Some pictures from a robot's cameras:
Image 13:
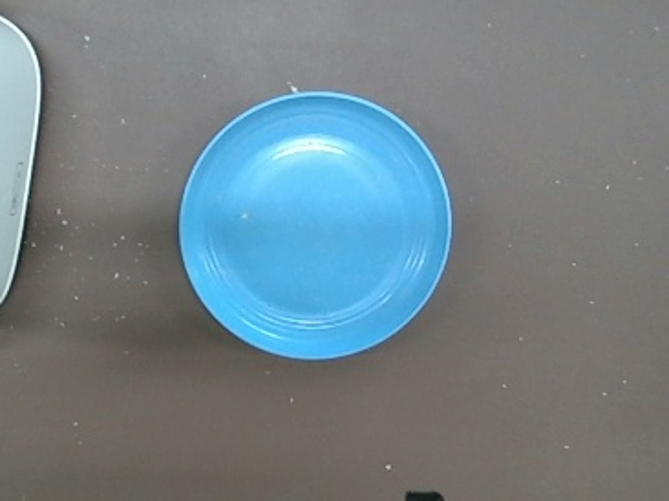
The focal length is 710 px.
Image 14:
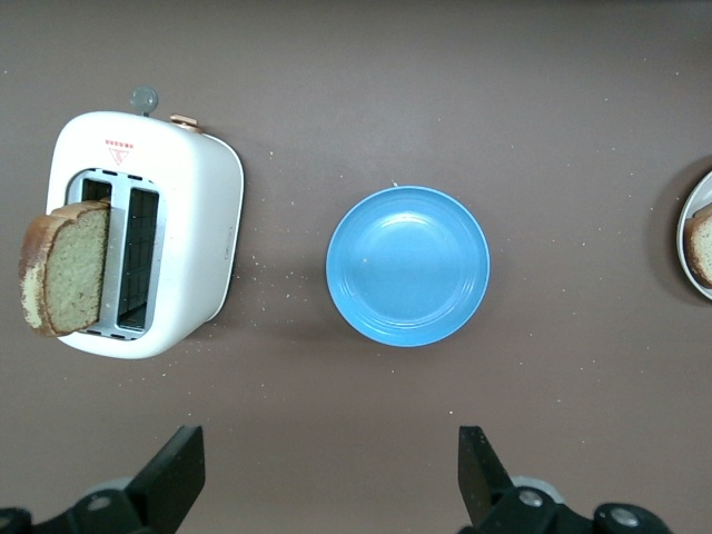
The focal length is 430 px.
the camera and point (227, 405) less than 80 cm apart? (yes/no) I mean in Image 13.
Yes.
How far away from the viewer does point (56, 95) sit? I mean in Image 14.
50.5 cm.
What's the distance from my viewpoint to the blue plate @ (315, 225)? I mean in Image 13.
53.6 cm.
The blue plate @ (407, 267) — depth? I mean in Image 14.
54.0 cm.
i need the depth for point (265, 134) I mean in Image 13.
51.0 cm.
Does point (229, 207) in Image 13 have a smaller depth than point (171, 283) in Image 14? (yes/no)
No.
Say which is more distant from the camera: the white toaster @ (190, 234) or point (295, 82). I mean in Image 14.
Point (295, 82).
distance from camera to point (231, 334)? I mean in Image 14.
55.9 cm.
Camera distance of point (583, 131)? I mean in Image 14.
52.1 cm.
